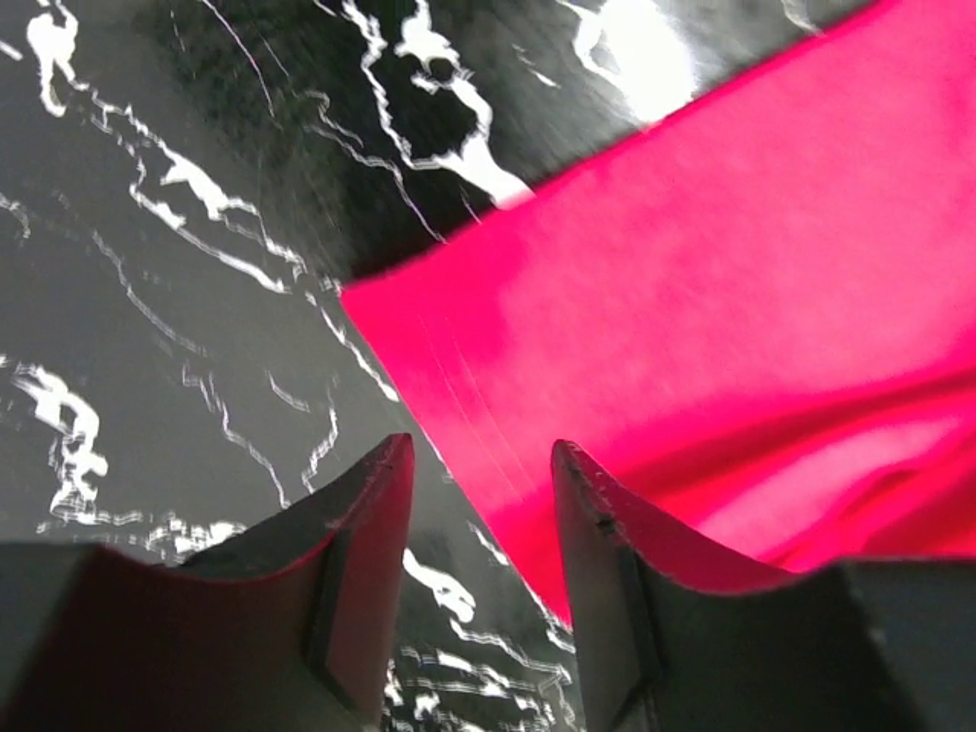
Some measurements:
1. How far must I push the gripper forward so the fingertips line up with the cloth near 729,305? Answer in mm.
44mm
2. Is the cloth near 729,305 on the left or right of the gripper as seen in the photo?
right
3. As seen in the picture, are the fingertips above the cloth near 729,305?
no
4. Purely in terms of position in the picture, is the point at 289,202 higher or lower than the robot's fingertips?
higher
